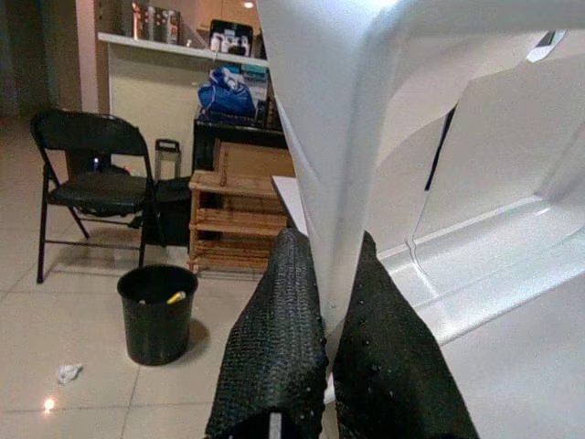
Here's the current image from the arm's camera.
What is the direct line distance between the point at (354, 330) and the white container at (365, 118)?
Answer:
roughly 3.6 cm
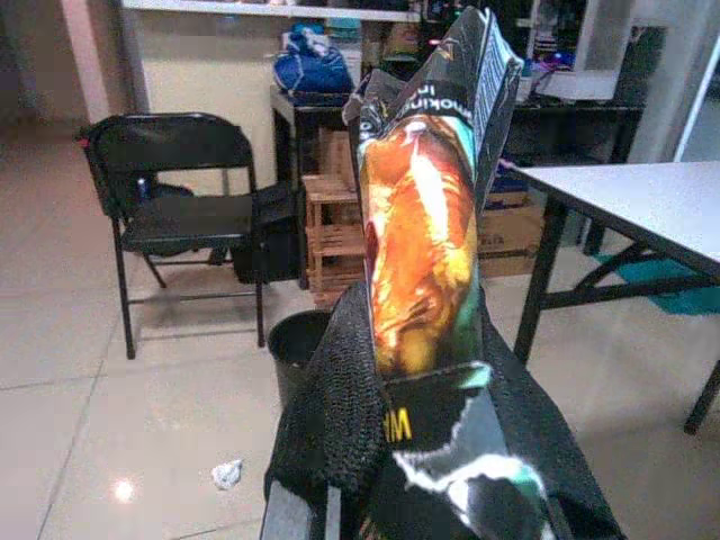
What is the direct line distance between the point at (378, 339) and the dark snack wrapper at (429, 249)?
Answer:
roughly 1.4 cm
